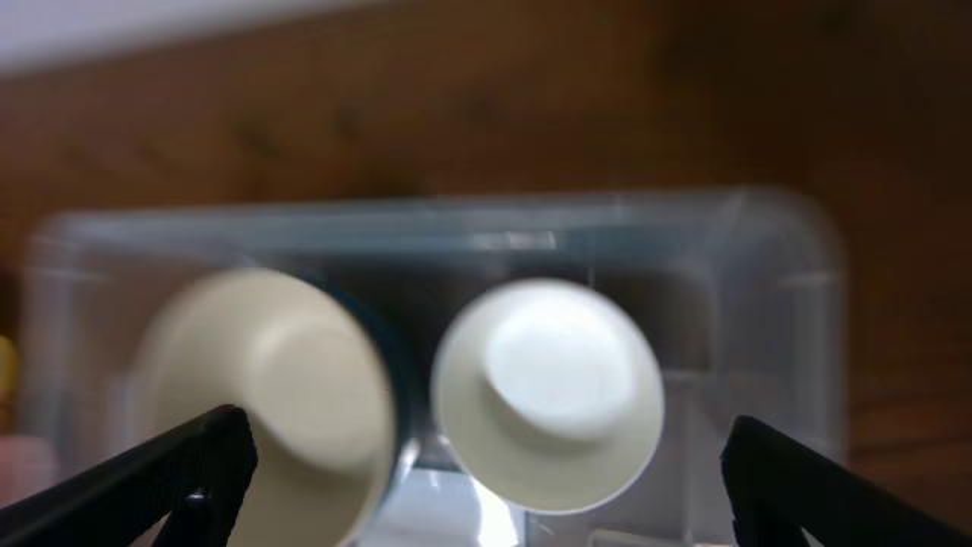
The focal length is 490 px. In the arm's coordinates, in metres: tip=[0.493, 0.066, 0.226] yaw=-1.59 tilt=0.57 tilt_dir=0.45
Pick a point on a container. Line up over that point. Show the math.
Container: pixel (714, 263)
Going straight down, the gripper lands at: (579, 355)
Error right in the image ≈ 0.079 m
Error up in the image ≈ 0.056 m
Image right, in the arm's axes = (cos(yaw), sin(yaw)) = (cos(-1.59), sin(-1.59)) = (-0.019, -1.000)
Image up, in the arm's axes = (-sin(yaw), cos(yaw)) = (1.000, -0.019)
Move = error right × image right + error up × image up = 0.079 × (-0.019, -1.000) + 0.056 × (1.000, -0.019) = (0.054, -0.080) m
Target = tip + move = (0.493, 0.066) + (0.054, -0.080) = (0.547, -0.014) m
Length of the move = √(0.054² + (-0.080)²) = 0.097 m
Lined up to begin with (within 0.02 m)? 0.097 ≥ 0.02, so no
